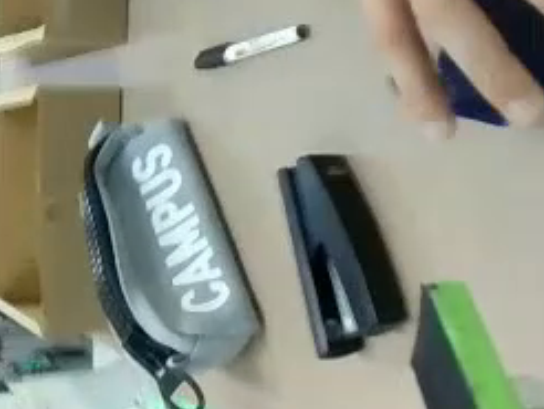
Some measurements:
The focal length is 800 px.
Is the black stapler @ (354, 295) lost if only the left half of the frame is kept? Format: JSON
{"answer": "yes"}

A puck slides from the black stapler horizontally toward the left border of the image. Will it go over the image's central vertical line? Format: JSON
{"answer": "yes"}

